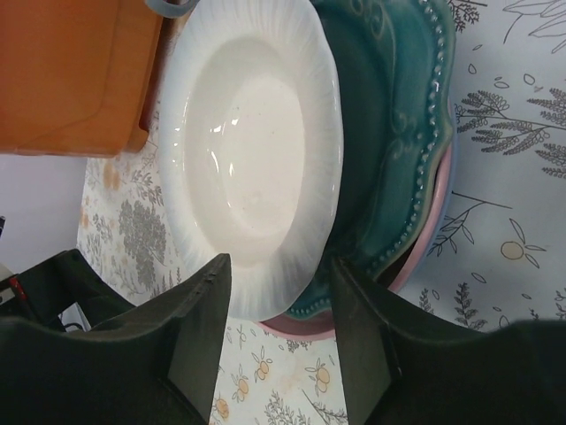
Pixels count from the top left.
Guess how far pixel (141, 104) is from the lens. No need to be exact. Don't use digits. Forty centimetres.
What depth would a depth sensor at the camera report for pixel (358, 258)? No need to be exact. Don't use digits. Sixteen centimetres.
Report the depth value at pixel (163, 380). No need to be exact. Don't use digits. Seven centimetres.
What's the distance from my viewpoint to pixel (188, 112)? No need to be exact. Don't use digits. Twenty-three centimetres.
